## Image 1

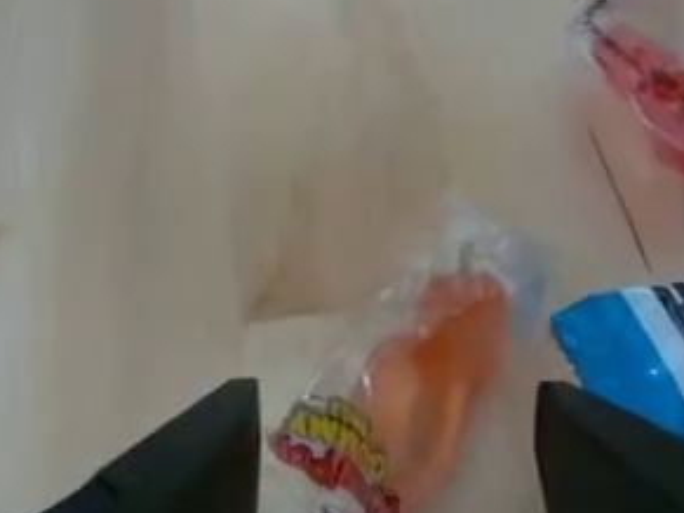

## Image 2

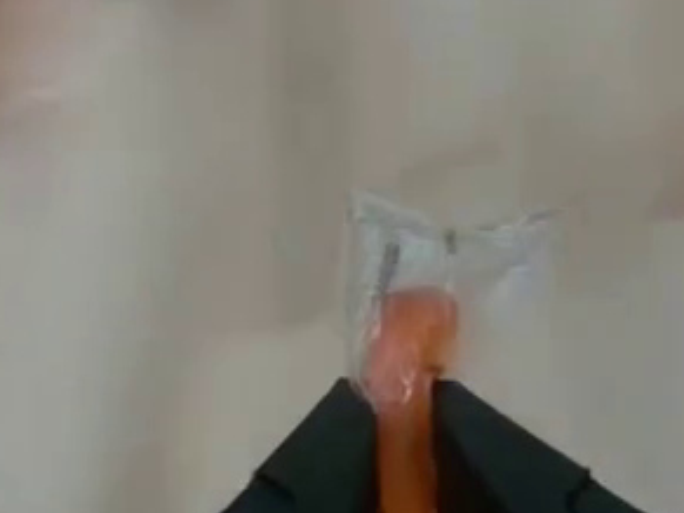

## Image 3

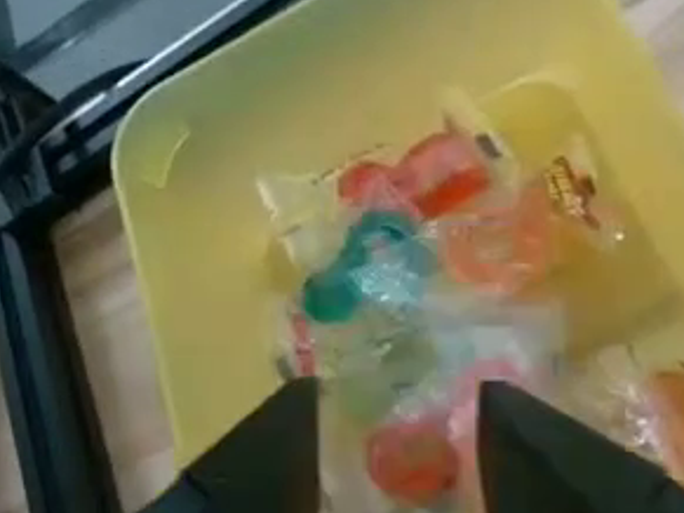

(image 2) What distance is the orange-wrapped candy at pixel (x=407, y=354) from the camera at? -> 4.2 inches.
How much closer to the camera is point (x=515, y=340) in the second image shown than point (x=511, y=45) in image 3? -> 1.3 inches.
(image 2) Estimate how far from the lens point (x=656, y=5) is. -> 8.8 inches.
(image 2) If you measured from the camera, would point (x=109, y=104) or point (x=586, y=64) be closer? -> Point (x=586, y=64).
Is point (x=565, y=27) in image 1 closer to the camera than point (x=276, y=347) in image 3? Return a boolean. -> True
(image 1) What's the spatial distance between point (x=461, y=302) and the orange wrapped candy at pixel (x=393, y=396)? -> 0.9 inches.
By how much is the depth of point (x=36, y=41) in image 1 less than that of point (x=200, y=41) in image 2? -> 2.9 inches.
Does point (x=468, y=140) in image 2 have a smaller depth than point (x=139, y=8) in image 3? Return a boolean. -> True
